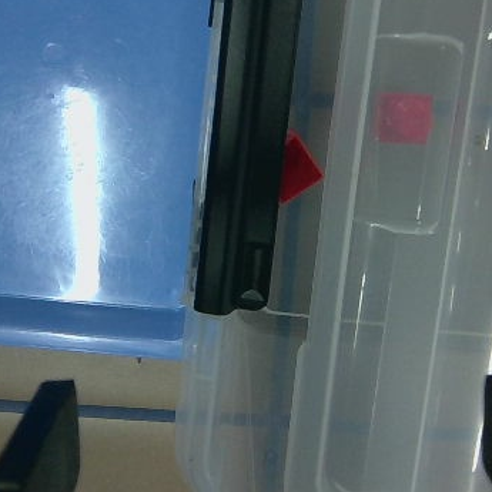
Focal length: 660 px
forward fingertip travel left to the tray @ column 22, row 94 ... 30 cm
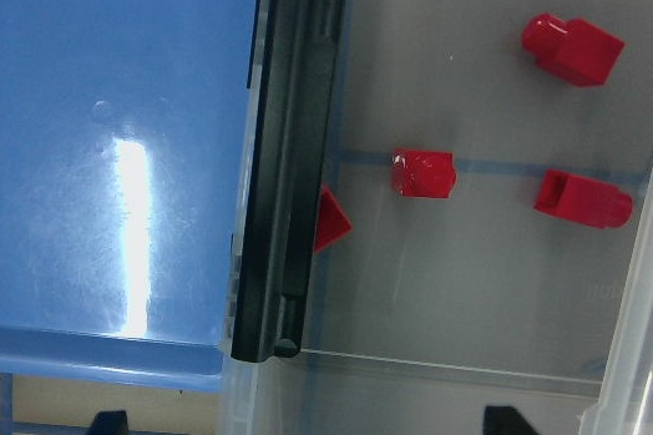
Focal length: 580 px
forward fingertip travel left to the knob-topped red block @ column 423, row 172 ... 22 cm
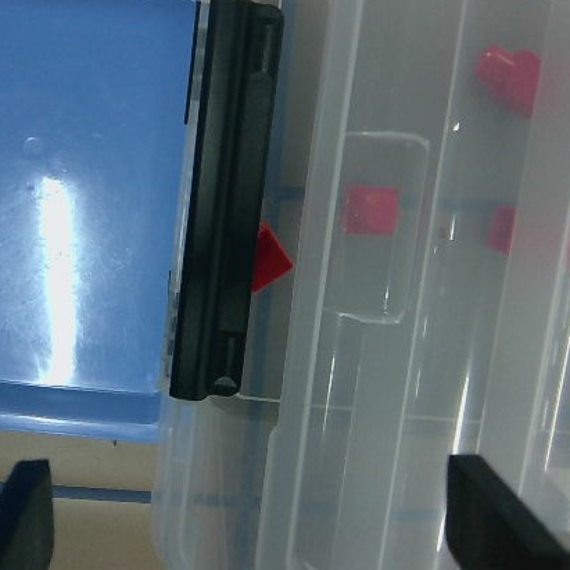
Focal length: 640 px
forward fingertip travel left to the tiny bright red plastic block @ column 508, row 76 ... 29 cm
